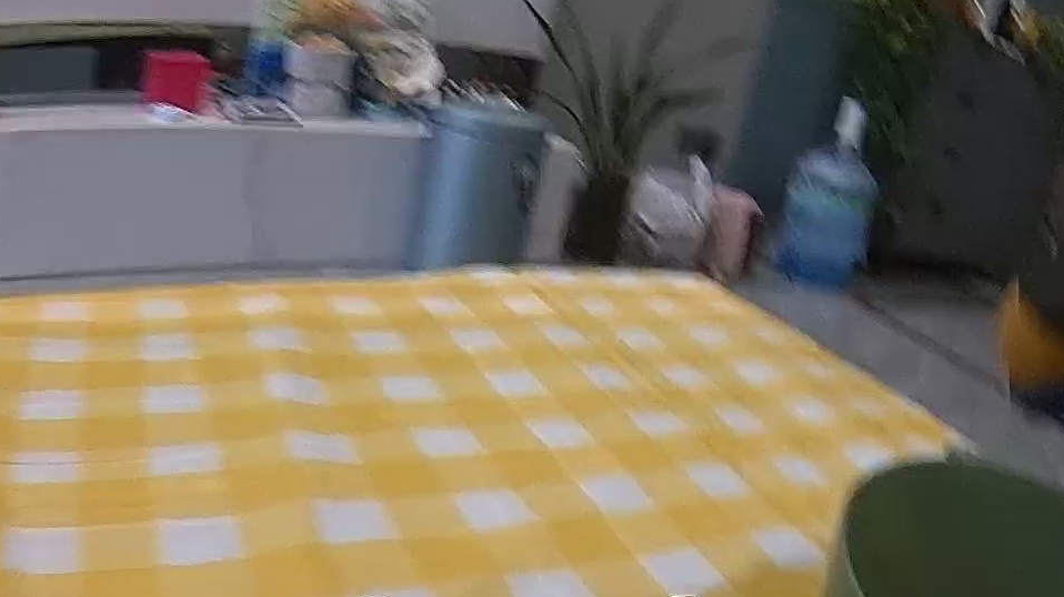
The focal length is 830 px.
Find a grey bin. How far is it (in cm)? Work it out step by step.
Position in the image: (480, 191)
Edges: (424, 178), (533, 194)
Apparent span = sqrt((533 - 424)^2 + (194 - 178)^2) = 110 px
Real span: about 22.2 cm
Depth = focal length * real span / apparent span = 830 * 22.2 / 110 = 167.5 cm
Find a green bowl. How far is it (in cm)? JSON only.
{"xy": [1024, 555], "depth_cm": 29.5}
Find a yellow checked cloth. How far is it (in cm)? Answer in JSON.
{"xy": [191, 456], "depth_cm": 34.1}
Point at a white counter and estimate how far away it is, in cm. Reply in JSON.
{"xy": [26, 200], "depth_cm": 132.6}
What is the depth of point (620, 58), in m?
2.091
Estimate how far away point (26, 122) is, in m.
1.327
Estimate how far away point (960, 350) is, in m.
2.197
